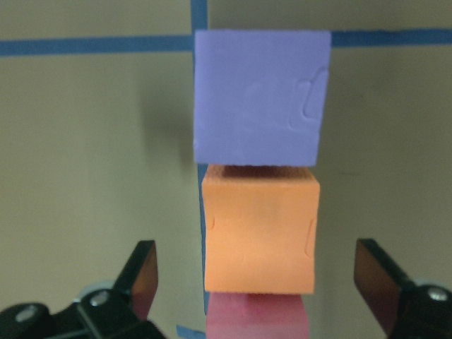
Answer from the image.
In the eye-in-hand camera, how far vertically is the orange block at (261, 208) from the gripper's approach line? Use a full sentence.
In the gripper's frame, the orange block at (261, 208) sits relative to its pointing line, up or down, at 18 mm up.

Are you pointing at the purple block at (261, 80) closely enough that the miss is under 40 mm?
no

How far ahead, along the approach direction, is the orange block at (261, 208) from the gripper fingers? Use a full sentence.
The fingertips would draw level with the orange block at (261, 208) after a forward move of 5 mm.

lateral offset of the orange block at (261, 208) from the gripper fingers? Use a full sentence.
The horizontal offset in the image from the tool tip to the orange block at (261, 208) is 3 mm right.

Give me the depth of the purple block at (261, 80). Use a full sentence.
The camera is separated from the purple block at (261, 80) by 144 mm.

